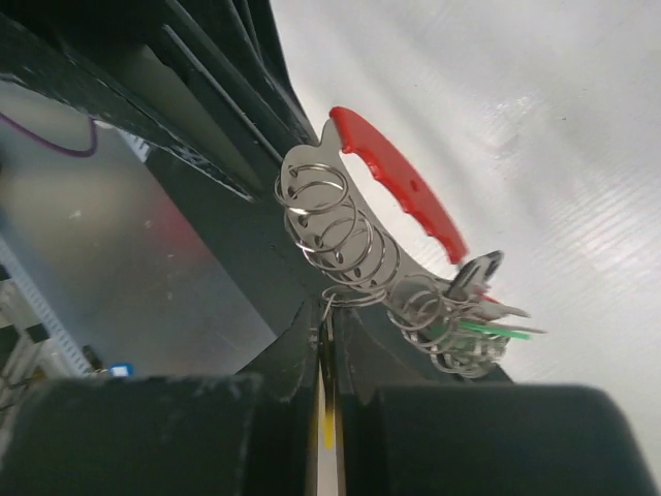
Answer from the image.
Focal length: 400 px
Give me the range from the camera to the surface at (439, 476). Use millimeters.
29
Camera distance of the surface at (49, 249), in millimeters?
579
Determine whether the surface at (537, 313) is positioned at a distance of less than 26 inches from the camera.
yes
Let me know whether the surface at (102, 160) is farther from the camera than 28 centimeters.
yes
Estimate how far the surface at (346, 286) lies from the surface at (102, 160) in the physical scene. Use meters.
0.474
